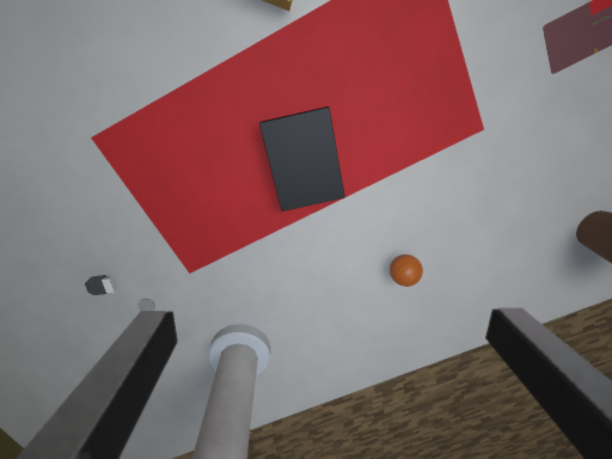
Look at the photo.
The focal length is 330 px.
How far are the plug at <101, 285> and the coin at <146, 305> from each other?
around 6.3 cm
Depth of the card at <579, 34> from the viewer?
around 36.2 cm
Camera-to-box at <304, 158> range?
around 36.3 cm
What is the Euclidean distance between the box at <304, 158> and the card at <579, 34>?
around 33.3 cm
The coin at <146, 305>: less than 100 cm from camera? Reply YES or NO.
YES
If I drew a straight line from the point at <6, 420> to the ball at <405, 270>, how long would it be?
around 66.4 cm
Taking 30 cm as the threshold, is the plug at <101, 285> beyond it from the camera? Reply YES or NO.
YES
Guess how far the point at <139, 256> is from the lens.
around 43.3 cm
